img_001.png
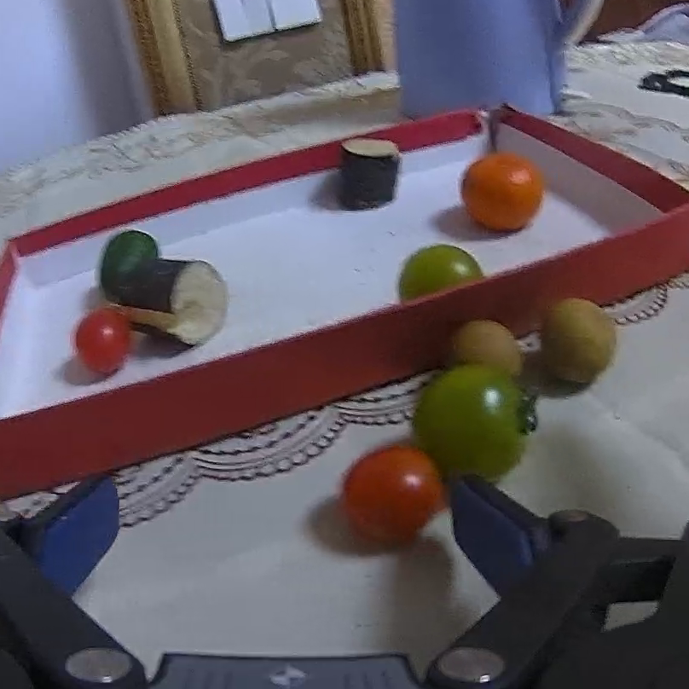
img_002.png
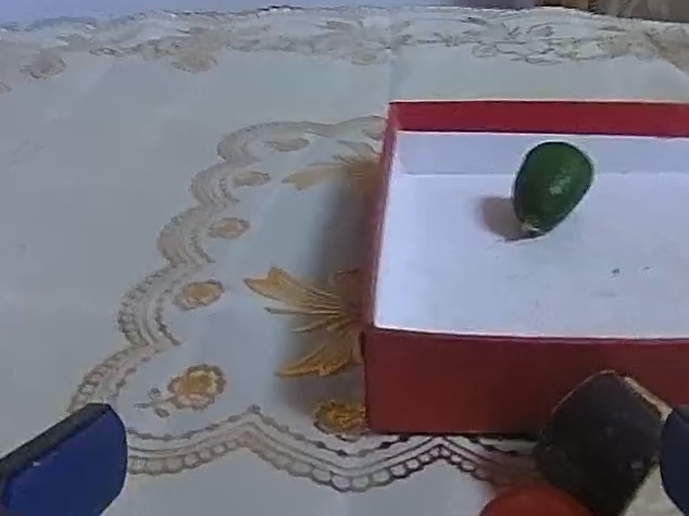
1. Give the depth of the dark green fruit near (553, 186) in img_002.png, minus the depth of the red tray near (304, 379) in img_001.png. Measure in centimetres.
10.3 cm
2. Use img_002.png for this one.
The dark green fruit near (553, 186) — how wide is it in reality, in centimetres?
3.9 cm
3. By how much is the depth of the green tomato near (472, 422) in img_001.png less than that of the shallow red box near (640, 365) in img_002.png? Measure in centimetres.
4.1 cm
